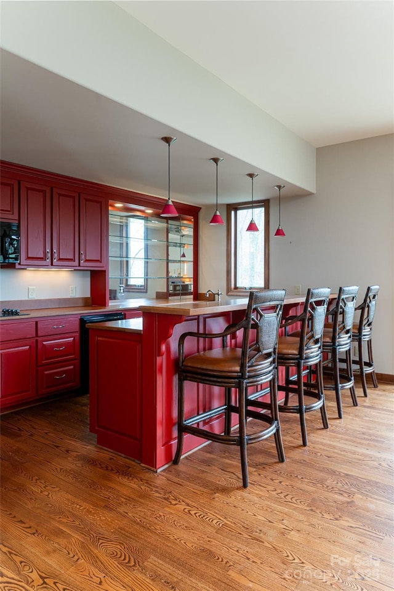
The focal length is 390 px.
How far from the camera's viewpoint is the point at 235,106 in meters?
3.39

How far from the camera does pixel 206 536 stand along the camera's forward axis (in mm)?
1821

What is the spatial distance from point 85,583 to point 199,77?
3142 millimetres

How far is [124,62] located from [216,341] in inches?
75.7

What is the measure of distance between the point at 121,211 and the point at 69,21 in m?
3.03

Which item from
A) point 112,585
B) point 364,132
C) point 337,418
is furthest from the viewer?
point 364,132

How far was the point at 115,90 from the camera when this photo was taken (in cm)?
232

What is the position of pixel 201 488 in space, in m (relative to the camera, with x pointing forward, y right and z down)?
(2.23, 0.02, 1.10)

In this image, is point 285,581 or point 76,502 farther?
point 76,502

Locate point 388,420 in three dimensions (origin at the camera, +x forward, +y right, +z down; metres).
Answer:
(3.27, 1.60, 1.04)

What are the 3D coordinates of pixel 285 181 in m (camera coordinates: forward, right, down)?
(4.34, 0.98, -1.26)

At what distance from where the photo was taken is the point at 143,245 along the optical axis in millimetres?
5383

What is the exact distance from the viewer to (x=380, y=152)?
14.7 ft

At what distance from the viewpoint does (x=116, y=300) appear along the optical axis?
16.6ft

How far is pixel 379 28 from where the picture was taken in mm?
2609

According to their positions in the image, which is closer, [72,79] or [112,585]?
[112,585]

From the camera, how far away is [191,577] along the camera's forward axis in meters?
1.58

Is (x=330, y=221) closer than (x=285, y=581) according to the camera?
No

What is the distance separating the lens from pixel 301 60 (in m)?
2.93

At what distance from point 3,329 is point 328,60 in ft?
11.2

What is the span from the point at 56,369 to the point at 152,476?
6.24 ft

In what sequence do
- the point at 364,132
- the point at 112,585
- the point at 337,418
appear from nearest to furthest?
1. the point at 112,585
2. the point at 337,418
3. the point at 364,132

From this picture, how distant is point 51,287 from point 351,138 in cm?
387
